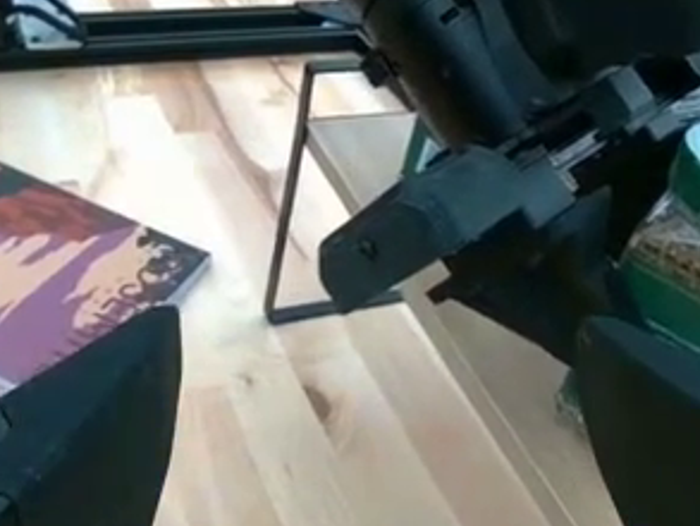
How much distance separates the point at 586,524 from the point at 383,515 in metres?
0.173

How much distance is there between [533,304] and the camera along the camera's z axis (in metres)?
0.243

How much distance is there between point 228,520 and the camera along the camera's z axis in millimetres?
388

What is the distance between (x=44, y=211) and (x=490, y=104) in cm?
38.1

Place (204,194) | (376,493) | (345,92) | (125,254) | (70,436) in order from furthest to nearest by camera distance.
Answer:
(345,92) → (204,194) → (125,254) → (376,493) → (70,436)

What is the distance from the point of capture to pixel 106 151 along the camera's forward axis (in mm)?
597

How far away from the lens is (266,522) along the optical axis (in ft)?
1.285

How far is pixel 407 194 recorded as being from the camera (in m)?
0.193

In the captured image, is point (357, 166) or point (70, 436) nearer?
point (70, 436)

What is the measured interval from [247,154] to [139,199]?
10.8cm

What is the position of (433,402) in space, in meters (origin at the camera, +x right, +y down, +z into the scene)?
(0.049, 0.082, 0.469)

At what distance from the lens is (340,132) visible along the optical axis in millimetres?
400

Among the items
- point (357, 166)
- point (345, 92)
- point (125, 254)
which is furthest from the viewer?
point (345, 92)

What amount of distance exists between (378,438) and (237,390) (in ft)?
0.278

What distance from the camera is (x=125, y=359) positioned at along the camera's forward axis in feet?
0.281

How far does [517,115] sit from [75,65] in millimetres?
557

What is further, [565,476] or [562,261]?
[565,476]

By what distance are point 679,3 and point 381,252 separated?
0.335 feet

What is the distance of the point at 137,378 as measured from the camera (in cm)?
8.4

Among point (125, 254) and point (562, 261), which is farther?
point (125, 254)

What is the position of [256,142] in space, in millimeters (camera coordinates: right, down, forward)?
(-79, -102, 643)

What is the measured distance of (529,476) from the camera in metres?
0.267

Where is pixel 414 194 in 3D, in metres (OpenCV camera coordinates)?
(0.016, -0.017, 0.192)
